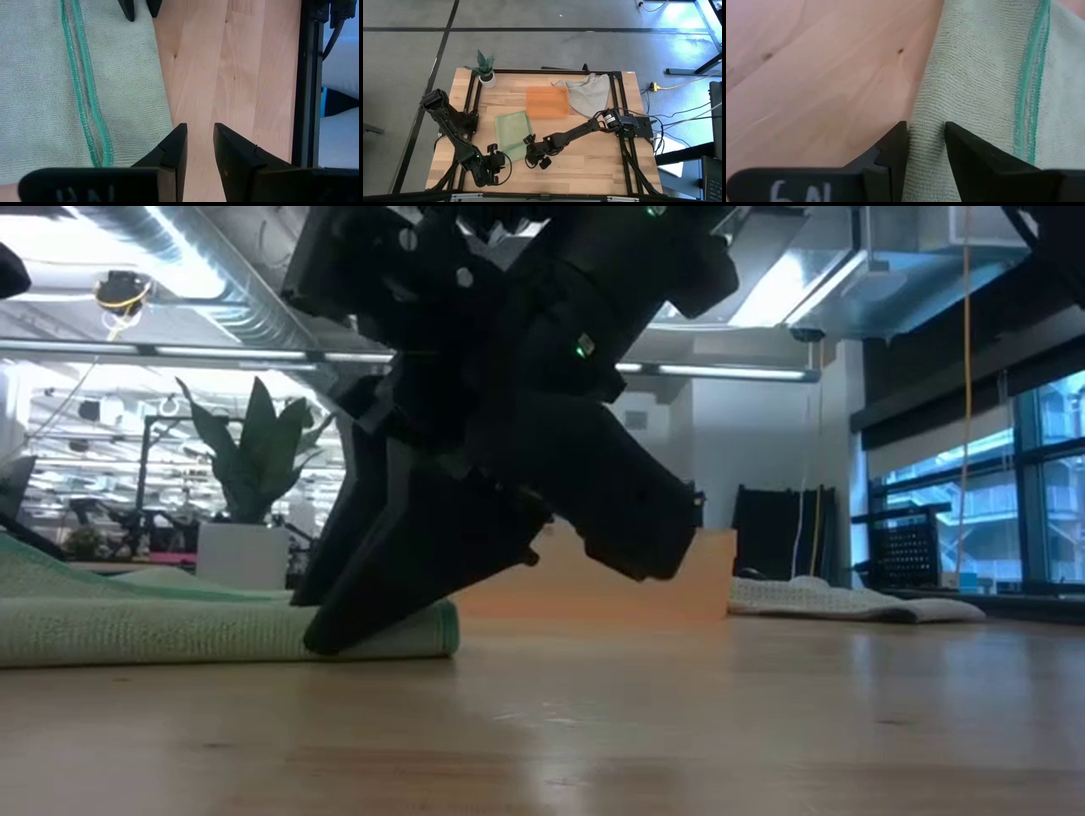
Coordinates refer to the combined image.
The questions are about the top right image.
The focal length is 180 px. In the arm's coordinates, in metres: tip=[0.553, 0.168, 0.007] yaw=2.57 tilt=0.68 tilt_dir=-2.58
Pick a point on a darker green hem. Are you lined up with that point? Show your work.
Darker green hem: at (1035, 84)
Where the gripper would land, going straight down: (919, 132)
Offset right in the image ≈ 0.099 m
Offset up in the image ≈ 0.040 m
Image right, in the arm's axes = (cos(yaw), sin(yaw)) = (cos(2.57), sin(2.57)) = (-0.841, 0.541)
Image up, in the arm's axes = (-sin(yaw), cos(yaw)) = (-0.541, -0.841)
Move = offset right × image right + offset up × image up = 0.099 × (-0.841, 0.541) + 0.040 × (-0.541, -0.841) = (-0.105, 0.020) m
Goal = tip + move = (0.553, 0.168) + (-0.105, 0.020) = (0.448, 0.188) m
Distance to move = √((-0.105)² + 0.020²) = 0.107 m
Lined up (within 0.02 m)? 0.107 ≥ 0.02, so no
